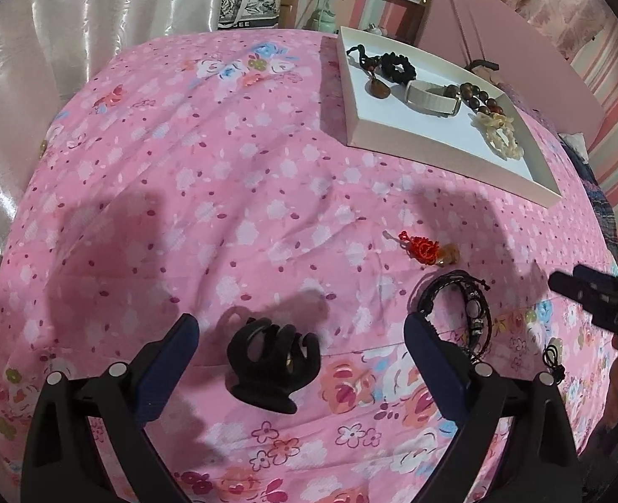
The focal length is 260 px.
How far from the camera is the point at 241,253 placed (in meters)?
0.162

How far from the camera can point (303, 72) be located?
24.4cm

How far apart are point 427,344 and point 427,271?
107 millimetres

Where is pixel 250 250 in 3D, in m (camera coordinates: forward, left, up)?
(0.164, 0.038, 0.001)

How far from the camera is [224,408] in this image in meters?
0.126

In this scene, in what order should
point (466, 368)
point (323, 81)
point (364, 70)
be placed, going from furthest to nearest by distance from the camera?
point (364, 70)
point (323, 81)
point (466, 368)

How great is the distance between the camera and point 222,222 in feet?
0.551

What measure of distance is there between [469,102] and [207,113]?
37.0 centimetres

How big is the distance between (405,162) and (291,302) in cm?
16.5

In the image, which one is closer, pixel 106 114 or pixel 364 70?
pixel 106 114

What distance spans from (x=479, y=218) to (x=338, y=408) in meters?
0.211

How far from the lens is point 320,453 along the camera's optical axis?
0.125 metres

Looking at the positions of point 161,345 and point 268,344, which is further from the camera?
point 268,344

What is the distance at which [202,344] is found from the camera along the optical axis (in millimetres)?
138

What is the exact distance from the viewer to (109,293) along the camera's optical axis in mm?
131

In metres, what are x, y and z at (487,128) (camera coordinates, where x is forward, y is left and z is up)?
(0.268, -0.252, 0.168)

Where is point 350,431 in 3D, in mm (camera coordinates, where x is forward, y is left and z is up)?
(133, -27, -113)

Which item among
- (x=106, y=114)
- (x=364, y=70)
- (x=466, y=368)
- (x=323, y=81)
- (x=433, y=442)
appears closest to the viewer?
(x=466, y=368)

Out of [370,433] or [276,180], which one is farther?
[276,180]

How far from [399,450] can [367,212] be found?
0.177m

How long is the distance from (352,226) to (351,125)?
3.62 inches

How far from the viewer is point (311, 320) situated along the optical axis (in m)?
0.156

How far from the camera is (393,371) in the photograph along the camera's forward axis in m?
0.151
